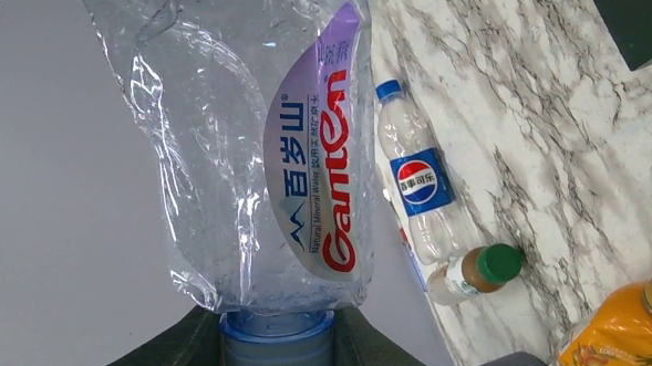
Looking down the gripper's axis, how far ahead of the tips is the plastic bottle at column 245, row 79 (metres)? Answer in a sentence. Along the gripper's pointing direction, the plastic bottle at column 245, row 79 lies ahead of the fingertips by 0.010 metres.
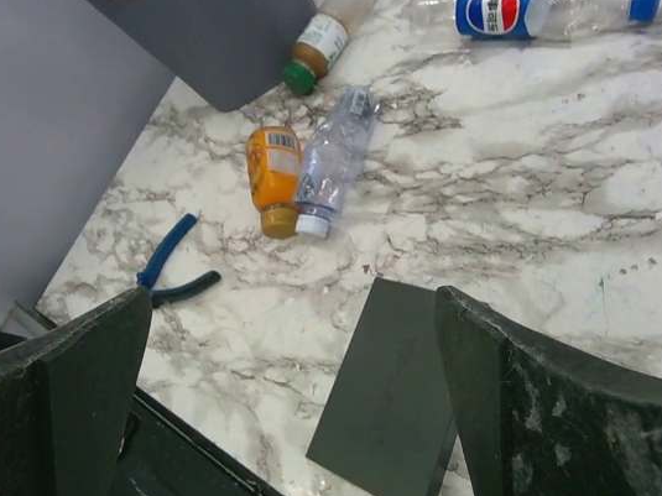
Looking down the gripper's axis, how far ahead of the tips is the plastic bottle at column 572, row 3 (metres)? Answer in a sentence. Along the gripper's pointing direction, the plastic bottle at column 572, row 3 lies ahead of the fingertips by 0.363 metres.
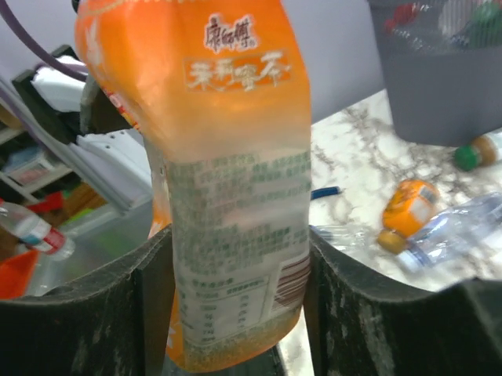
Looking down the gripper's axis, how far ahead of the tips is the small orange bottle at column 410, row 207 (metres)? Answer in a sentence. Along the gripper's pointing direction, the small orange bottle at column 410, row 207 lies ahead of the fingertips by 0.194 metres.
